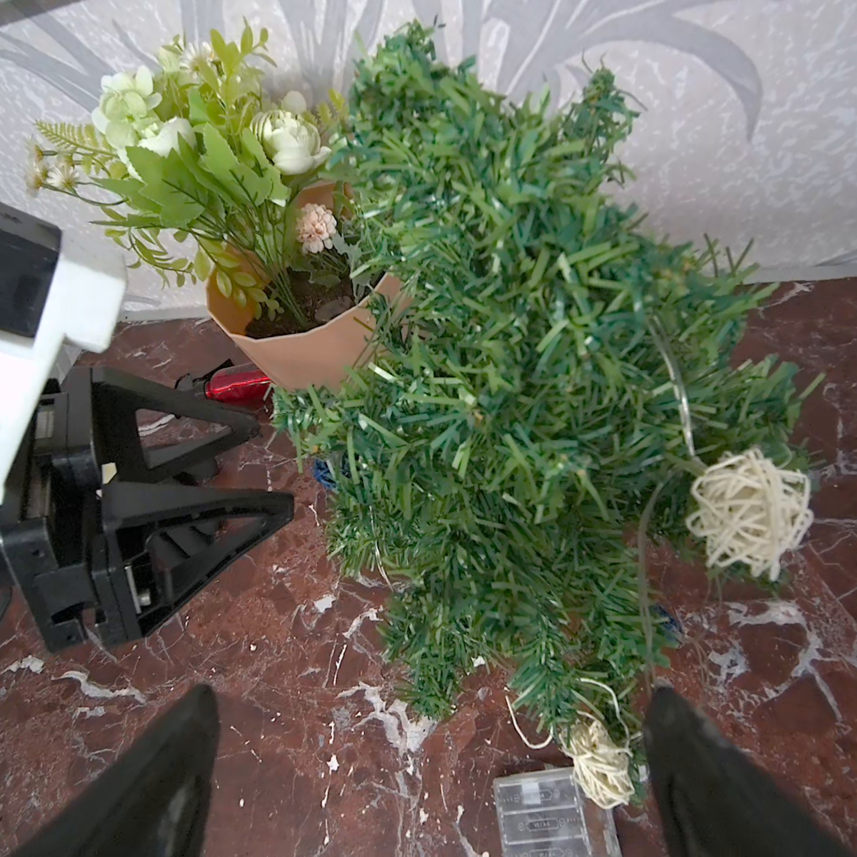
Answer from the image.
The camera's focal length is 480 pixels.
whats the distance gripper tips -> the bristly tree near (502, 438)
(Unit: centimeters) Answer in JSON. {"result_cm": 7.6}
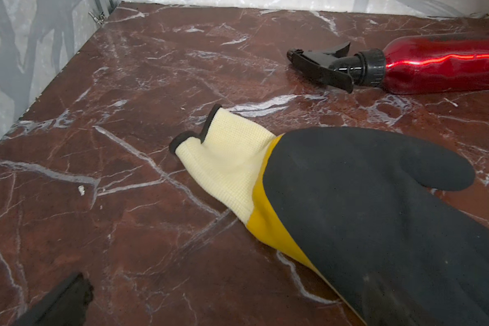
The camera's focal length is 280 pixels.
whats the distance gripper tips -> the red spray bottle near (480, 60)
(Unit: centimeters) Answer in JSON. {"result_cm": 27.6}
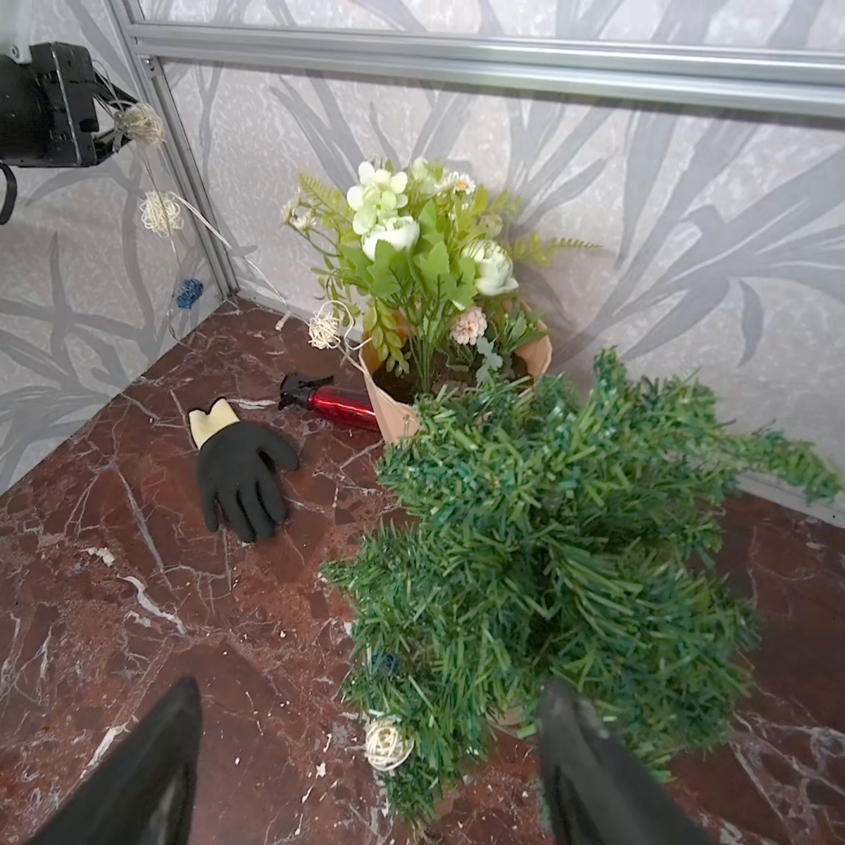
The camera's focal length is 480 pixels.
whats the distance gripper tips -> the plant near (406, 241)
(Unit: centimeters) Answer in JSON. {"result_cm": 37.6}
